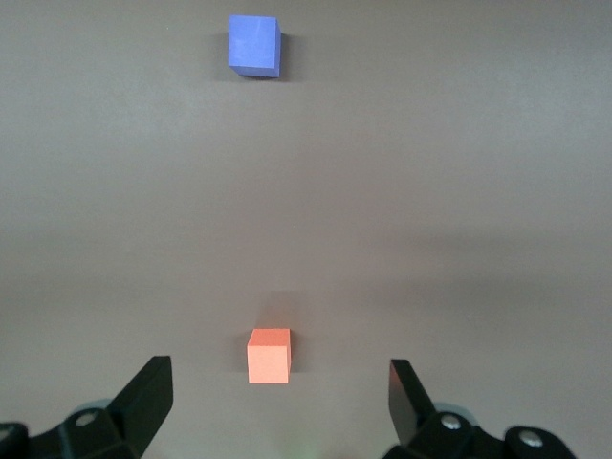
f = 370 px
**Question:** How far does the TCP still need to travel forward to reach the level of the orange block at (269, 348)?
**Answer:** 38 centimetres.

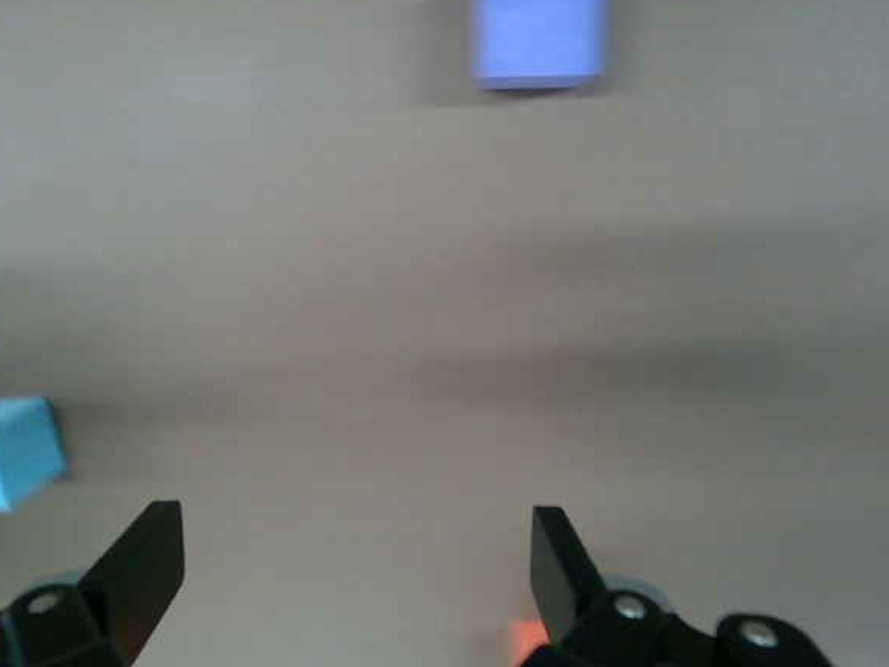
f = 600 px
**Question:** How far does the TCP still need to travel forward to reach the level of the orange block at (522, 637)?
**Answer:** 26 centimetres.

